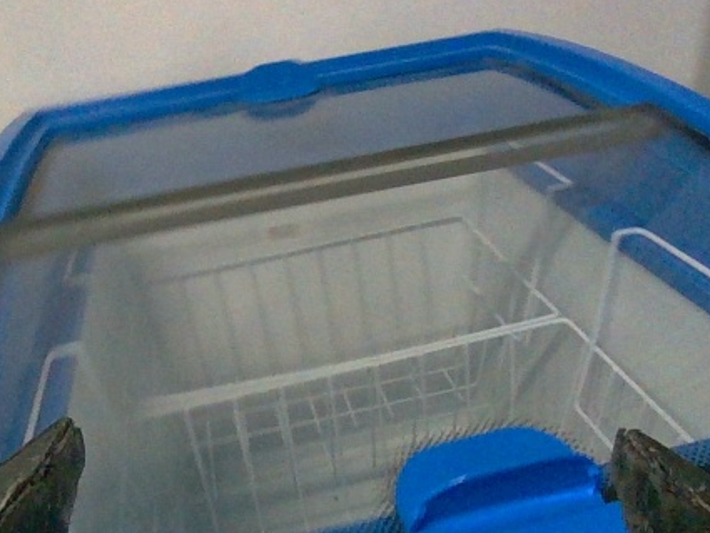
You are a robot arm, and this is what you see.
- Compute the depth of pixel (486, 47) in camera coordinates. Report lengths in meters. No need to be exact. Answer in a sentence.
- It's roughly 0.71 m from the lens.
- Find the depth of the blue handle at (495, 482). Report lengths in meters. No need to be exact. Answer in a sentence.
- It's about 0.25 m away.
- Tell me the distance from the camera to pixel (99, 208). Report lengths in meters. No need to be exact. Answer in a sentence.
- I'd estimate 0.45 m.
- Taking depth into account, what's the distance between pixel (32, 475) and the blue handle at (495, 482) (meters)? No need to be exact. Tell me briefly.
- About 0.20 m, straight-line.
- How much farther away does pixel (410, 256) sit than pixel (558, 470) (meters)? No need to be exact. Answer in a sentence.
- Depth difference is 0.53 m.
- In three-dimensional space, how far apart are pixel (486, 386) and pixel (558, 470) (meters)? No need to be exact. Tell me briefly.
- roughly 0.40 m
